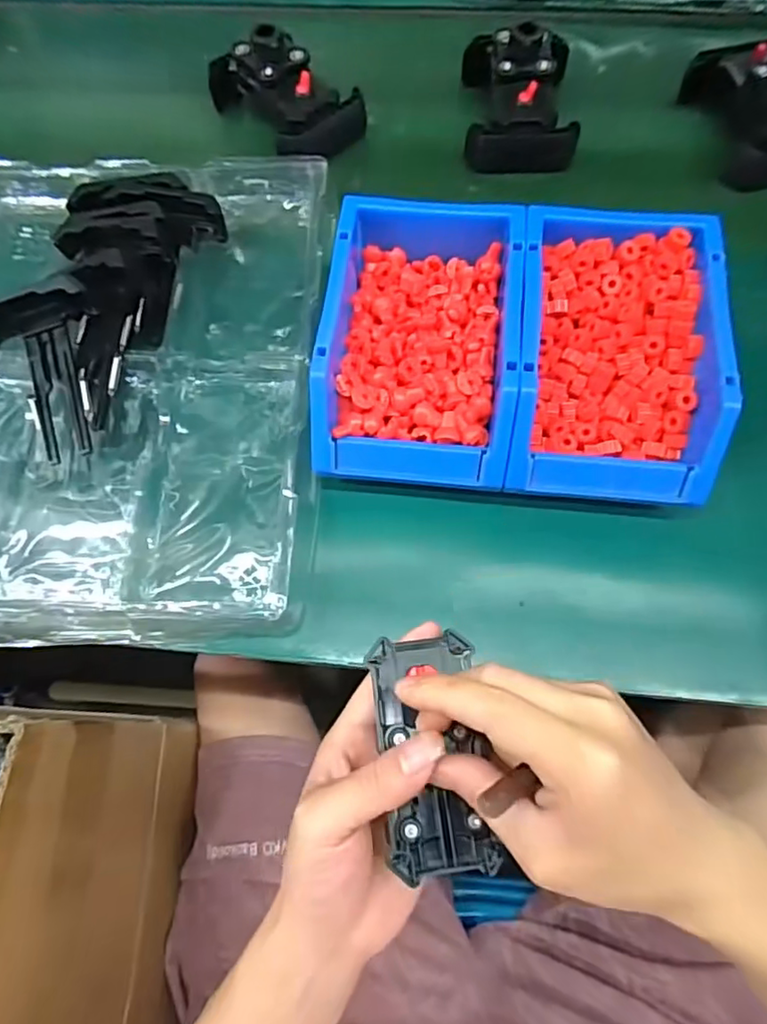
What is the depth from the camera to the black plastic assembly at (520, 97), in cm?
48.7
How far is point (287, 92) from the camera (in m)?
0.467
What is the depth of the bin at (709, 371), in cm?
37.3
